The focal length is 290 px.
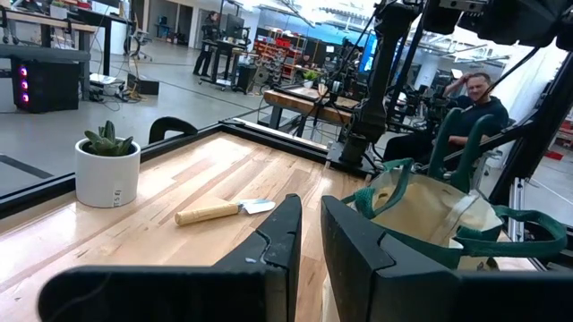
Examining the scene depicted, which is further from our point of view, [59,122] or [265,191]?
[59,122]

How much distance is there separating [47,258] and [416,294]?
1.218 ft

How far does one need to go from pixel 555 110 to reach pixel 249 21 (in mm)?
4816

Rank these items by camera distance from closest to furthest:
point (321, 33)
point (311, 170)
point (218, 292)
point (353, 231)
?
point (218, 292) < point (353, 231) < point (311, 170) < point (321, 33)

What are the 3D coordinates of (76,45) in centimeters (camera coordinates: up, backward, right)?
(150.4, -364.2, -269.4)

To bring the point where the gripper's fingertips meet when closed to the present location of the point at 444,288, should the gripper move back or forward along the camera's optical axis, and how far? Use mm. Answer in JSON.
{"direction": "back", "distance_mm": 71}

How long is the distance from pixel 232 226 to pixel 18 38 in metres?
4.591

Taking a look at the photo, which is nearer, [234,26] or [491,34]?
[491,34]

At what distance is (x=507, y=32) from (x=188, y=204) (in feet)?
1.497

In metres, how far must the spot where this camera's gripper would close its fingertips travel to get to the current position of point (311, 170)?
0.625

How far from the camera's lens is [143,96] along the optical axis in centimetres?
444.5

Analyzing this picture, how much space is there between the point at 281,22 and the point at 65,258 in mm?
4876

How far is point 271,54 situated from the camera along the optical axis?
4729 millimetres

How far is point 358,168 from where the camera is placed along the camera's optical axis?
78.0 centimetres

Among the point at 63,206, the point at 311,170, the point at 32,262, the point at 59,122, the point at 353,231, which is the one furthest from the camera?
the point at 59,122

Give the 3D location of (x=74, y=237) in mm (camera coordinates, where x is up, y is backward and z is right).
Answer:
(-85, -328, -244)

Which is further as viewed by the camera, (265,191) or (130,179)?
(265,191)

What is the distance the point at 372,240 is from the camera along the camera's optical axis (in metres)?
0.070

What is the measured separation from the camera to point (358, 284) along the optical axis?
0.071 meters

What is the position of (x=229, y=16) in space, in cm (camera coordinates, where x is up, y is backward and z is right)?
(243.9, -478.4, -98.0)

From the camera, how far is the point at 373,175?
775mm

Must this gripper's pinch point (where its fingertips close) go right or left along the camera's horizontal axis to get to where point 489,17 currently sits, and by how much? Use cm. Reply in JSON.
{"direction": "right", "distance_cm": 20.8}

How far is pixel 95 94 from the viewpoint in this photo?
4075 millimetres

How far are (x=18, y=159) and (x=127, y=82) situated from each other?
2.346m

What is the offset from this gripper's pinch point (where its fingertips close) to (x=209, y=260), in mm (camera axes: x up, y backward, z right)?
(-96, -232, -104)

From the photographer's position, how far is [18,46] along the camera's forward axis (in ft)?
10.459

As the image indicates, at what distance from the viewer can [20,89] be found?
325.1cm
